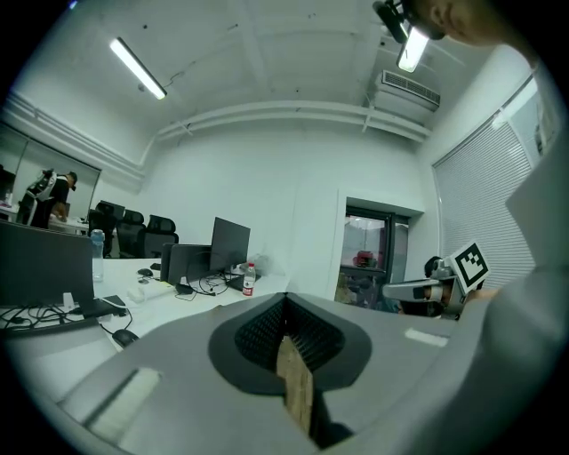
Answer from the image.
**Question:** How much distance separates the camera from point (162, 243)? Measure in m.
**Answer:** 1.13

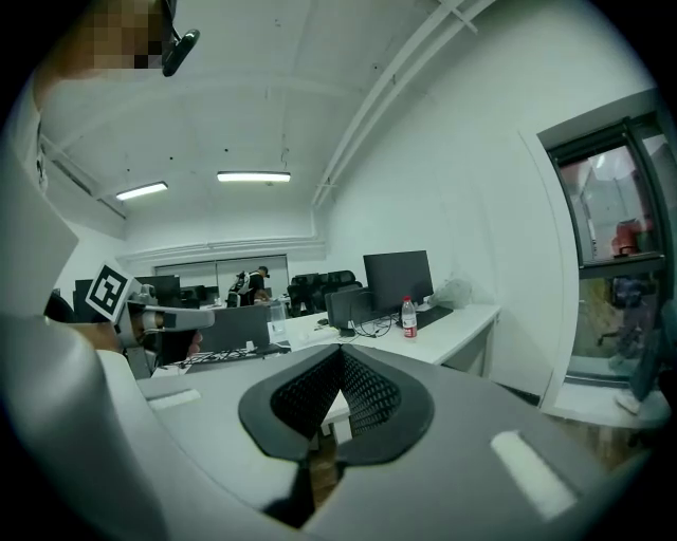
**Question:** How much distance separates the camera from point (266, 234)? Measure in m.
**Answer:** 3.48

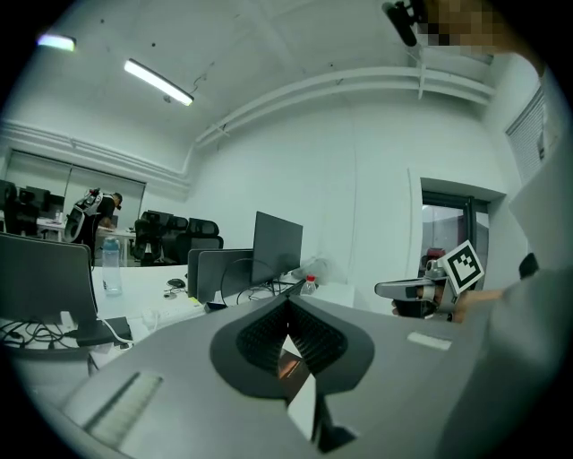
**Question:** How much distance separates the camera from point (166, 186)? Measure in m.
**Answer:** 2.38

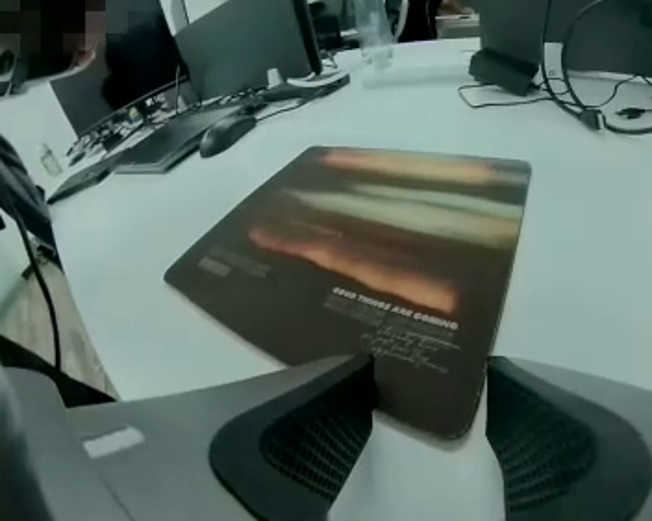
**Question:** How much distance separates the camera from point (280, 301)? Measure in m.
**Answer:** 0.17

